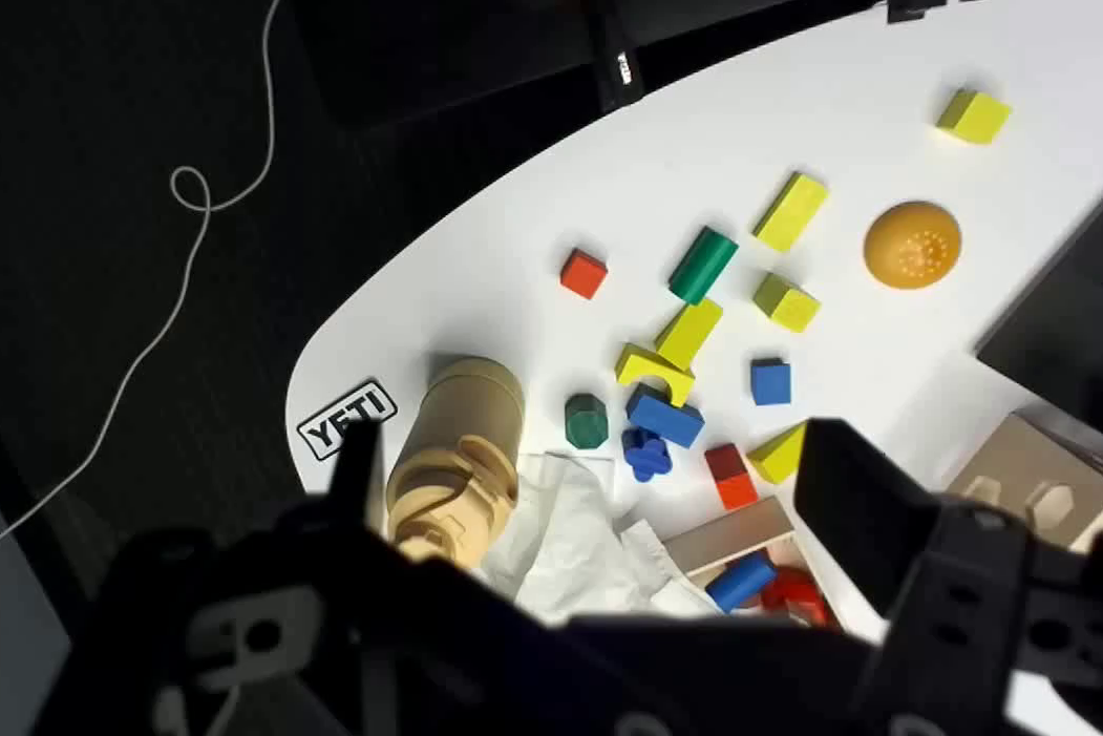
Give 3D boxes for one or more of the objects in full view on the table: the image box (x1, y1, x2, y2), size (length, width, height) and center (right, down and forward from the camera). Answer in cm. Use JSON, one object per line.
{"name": "green block", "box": [670, 227, 738, 306], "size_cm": [5.6, 2.9, 2.9], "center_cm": [12.0, -8.6, 65.5]}
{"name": "green block", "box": [565, 394, 609, 449], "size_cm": [3.6, 3.2, 4.9], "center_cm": [3.0, 4.2, 69.4]}

